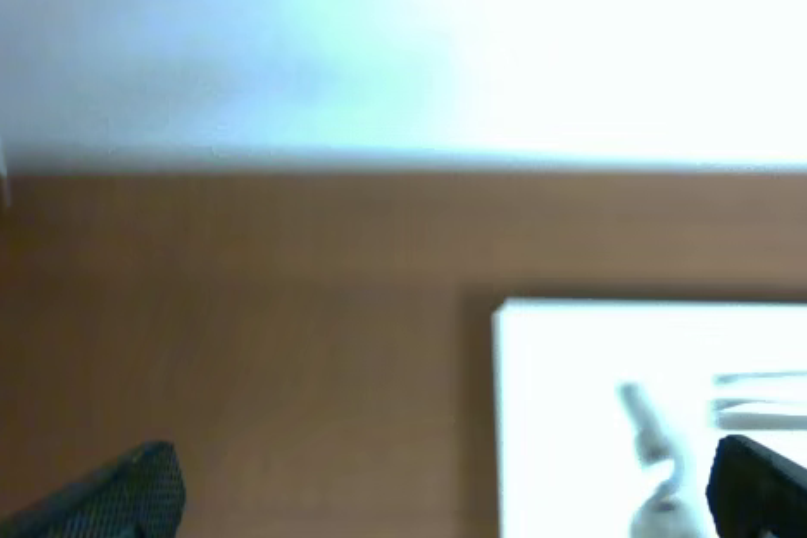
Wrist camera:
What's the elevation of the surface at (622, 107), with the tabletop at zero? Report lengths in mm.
approximately 136 mm

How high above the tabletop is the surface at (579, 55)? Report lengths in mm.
approximately 203 mm

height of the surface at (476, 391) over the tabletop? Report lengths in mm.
approximately 0 mm

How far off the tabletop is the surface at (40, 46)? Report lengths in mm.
approximately 226 mm

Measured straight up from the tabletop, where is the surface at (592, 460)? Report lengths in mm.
approximately 0 mm

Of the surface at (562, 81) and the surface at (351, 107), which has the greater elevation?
the surface at (562, 81)

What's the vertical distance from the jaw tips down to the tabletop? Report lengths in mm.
approximately 471 mm

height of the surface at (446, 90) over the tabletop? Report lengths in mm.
approximately 163 mm

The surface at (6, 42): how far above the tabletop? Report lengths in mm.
approximately 231 mm

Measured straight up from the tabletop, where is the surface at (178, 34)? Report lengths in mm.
approximately 236 mm

